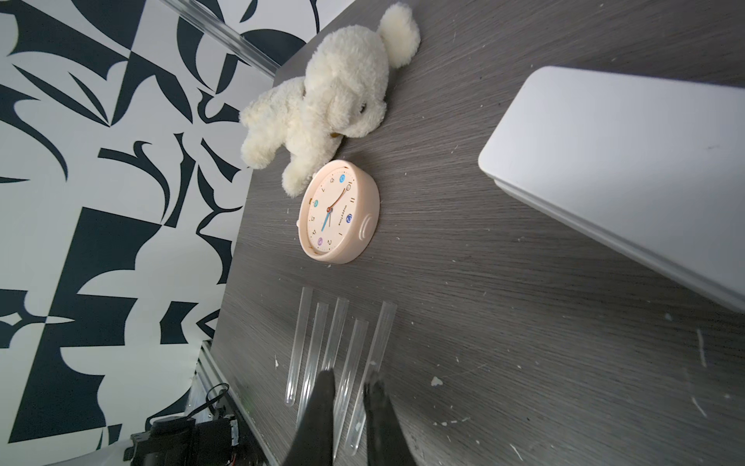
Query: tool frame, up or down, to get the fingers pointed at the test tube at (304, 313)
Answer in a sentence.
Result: To aim directly at the test tube at (304, 313), the end effector must shift, in its own frame, down.
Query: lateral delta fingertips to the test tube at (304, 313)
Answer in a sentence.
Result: The horizontal offset in the image from the tool tip to the test tube at (304, 313) is 8.3cm to the left.
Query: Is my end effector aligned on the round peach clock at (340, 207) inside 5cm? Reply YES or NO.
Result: YES
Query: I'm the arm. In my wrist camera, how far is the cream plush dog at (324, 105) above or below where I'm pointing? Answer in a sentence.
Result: To bring the jaws onto the cream plush dog at (324, 105) vertically in the wrist view, the gripper should travel 7.8cm up.
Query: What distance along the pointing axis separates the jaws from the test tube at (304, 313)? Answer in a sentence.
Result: The along-axis distance from the fingertips to the test tube at (304, 313) works out to 22.8cm.
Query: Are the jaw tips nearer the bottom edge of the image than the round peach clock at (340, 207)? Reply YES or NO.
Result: YES.
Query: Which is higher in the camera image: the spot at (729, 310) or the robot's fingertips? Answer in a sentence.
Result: The spot at (729, 310) is higher in the camera image.
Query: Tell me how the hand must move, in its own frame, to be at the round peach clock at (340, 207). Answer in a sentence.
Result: In the end effector's own frame, reaching the round peach clock at (340, 207) takes a move of 2.6cm to the left, 2.5cm down and 23.2cm forward.
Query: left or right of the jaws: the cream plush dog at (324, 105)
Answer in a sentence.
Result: The cream plush dog at (324, 105) lies to the gripper's left.
